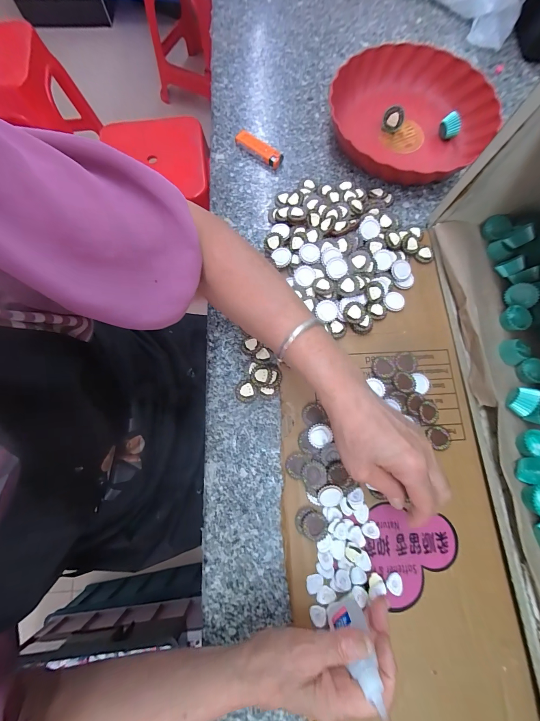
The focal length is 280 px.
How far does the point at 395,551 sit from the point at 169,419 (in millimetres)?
320

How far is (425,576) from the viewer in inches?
12.18

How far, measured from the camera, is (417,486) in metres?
0.22

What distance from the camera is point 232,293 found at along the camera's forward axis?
0.25 m

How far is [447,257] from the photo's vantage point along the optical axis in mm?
373

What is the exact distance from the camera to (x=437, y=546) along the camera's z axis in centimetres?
31.2

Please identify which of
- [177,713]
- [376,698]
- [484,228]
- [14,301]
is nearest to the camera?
[14,301]

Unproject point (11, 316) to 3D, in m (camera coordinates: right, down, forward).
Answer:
(-0.162, -0.027, 0.177)

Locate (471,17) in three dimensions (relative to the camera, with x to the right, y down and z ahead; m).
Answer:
(0.354, -0.602, 0.499)

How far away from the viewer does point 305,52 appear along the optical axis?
1.623 ft

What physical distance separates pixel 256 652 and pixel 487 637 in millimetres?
245

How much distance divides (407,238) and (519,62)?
0.44 meters

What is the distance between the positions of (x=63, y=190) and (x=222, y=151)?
361 mm

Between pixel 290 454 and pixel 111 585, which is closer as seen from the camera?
pixel 290 454

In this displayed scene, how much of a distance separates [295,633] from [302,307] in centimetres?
28.1

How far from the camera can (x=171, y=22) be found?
1483mm

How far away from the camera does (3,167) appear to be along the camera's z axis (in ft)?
0.48

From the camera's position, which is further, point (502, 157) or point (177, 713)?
point (502, 157)

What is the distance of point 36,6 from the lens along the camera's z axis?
1444 mm

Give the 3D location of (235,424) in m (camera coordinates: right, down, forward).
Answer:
(-0.043, 0.078, 0.350)

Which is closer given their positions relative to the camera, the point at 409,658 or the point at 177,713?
the point at 177,713

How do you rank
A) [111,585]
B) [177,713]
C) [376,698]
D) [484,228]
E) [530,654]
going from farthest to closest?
[111,585], [484,228], [530,654], [177,713], [376,698]

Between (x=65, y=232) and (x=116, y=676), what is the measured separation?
379mm
